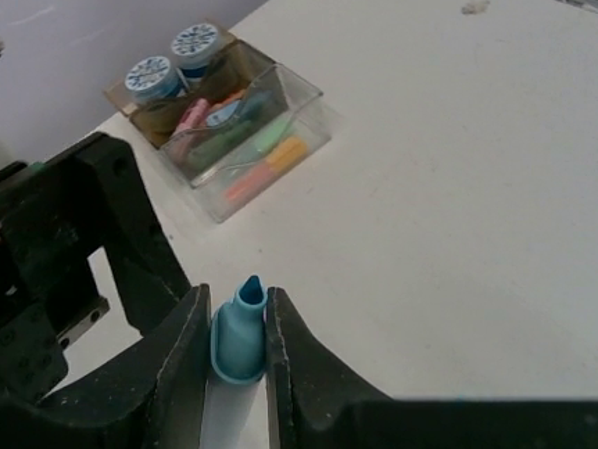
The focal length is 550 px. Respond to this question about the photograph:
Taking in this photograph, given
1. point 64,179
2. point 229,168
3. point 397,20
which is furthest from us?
point 397,20

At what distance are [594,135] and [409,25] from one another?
0.26 meters

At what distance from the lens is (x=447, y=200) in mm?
504

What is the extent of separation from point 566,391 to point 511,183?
0.19m

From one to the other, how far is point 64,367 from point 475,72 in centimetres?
50.9

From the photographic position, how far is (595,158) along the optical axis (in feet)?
1.60

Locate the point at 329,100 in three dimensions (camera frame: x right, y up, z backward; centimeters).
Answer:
(3.4, 14.1, -62.5)

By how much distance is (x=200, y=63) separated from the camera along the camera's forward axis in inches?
24.83

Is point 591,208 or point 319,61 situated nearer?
point 591,208

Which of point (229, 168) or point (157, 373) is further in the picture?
point (229, 168)

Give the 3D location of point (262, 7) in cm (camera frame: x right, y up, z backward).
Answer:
(-5.2, 30.9, -77.9)

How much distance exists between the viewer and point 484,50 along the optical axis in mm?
605

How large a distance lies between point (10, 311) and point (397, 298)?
0.32 metres

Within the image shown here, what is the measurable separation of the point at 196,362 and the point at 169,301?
140mm

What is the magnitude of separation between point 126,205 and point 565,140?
1.410 feet

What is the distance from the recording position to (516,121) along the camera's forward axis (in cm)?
53.7

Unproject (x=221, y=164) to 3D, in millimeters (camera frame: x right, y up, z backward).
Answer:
(-86, 66, -597)

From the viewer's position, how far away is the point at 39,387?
228 mm

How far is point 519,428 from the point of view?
0.110 feet

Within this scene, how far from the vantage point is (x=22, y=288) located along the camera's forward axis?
21.3 cm

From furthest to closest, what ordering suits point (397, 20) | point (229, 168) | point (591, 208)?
point (397, 20) > point (229, 168) > point (591, 208)

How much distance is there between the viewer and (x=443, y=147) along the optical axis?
542mm

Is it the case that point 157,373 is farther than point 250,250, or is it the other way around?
point 250,250
